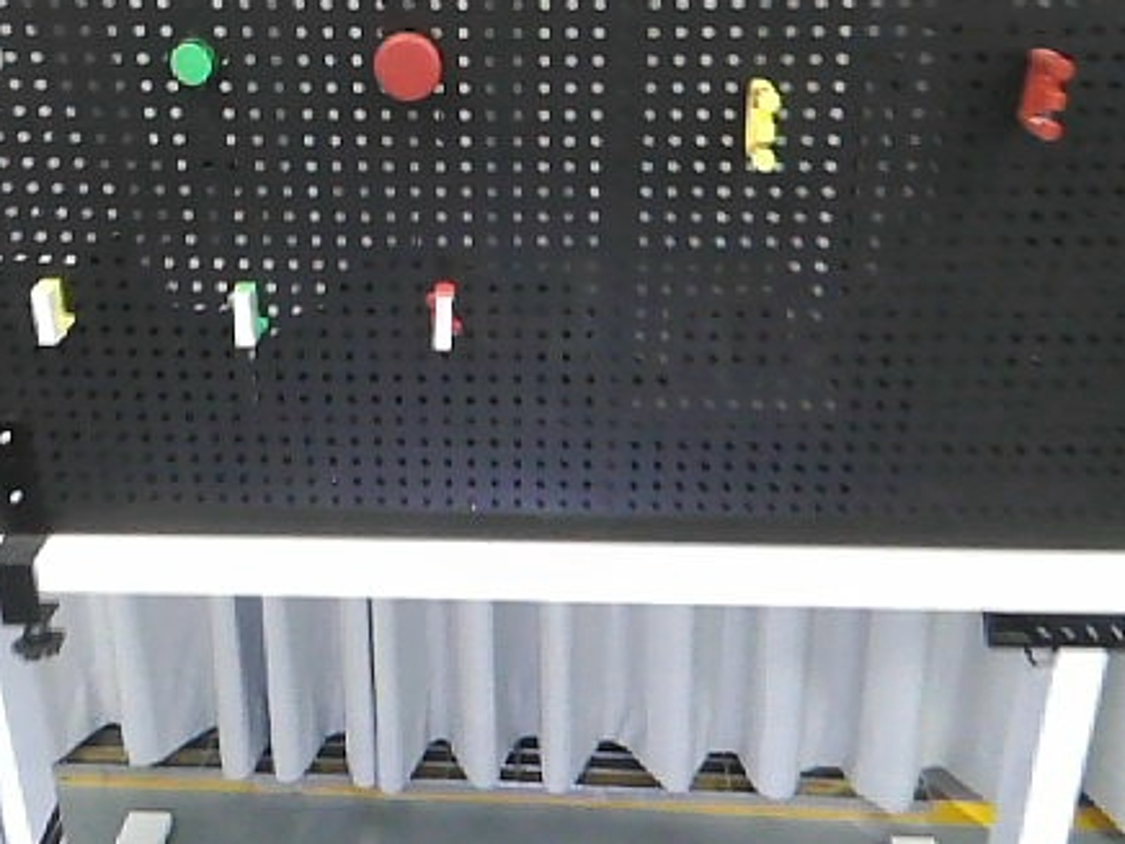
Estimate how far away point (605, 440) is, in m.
0.88
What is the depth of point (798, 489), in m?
0.88
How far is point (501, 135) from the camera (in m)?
0.79
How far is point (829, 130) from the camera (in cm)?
78.6
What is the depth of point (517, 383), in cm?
86.7
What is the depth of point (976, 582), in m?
0.89
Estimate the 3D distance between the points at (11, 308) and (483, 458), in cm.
33.3
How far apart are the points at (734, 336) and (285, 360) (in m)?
0.30
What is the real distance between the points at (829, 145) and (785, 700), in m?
1.14
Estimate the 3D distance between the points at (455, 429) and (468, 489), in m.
0.05
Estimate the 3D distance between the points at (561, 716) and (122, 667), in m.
0.67
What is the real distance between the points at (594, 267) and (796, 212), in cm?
13.0
